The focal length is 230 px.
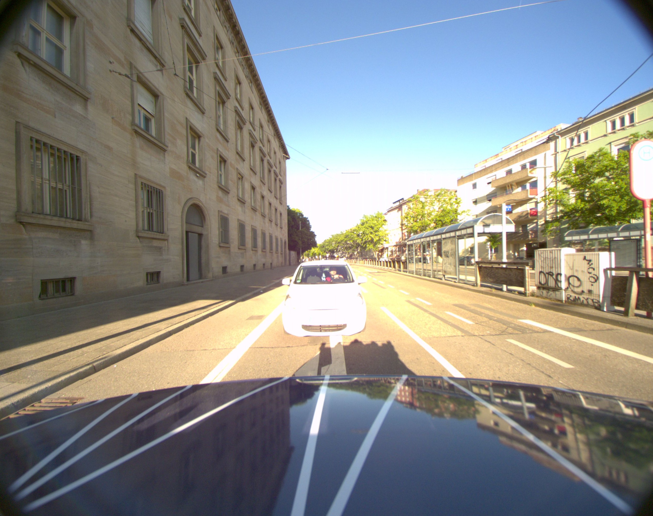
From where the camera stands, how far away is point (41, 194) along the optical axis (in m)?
6.03

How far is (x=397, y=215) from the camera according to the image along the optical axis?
2554 inches

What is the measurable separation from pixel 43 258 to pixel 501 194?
45.6 m

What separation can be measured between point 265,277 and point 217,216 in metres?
5.99

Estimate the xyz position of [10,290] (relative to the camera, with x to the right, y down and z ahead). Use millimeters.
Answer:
(-7428, 695, 5374)

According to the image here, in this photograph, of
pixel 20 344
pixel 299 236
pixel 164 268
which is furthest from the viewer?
pixel 299 236

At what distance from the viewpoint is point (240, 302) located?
891 centimetres

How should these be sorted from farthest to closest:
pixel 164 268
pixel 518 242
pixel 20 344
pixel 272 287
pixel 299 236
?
pixel 299 236 → pixel 518 242 → pixel 272 287 → pixel 164 268 → pixel 20 344

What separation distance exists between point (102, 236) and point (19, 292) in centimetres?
258

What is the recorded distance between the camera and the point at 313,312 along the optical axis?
4.07 m

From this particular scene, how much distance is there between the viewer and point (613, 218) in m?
20.0

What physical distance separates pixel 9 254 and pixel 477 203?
159 ft

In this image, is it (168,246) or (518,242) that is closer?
(168,246)

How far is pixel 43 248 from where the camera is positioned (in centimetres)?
600

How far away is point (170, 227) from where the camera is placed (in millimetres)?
10790

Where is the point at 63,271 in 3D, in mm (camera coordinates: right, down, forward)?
(-7417, 299, 6425)

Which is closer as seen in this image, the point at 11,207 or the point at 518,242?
the point at 11,207

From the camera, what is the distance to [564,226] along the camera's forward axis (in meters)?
27.5

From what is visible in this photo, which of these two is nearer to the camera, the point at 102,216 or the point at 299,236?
the point at 102,216

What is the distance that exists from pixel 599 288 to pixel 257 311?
8.84 metres

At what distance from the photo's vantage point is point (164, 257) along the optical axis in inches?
409

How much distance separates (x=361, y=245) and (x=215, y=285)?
6874cm

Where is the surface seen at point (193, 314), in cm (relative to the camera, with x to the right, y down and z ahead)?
(-399, 160, 681)
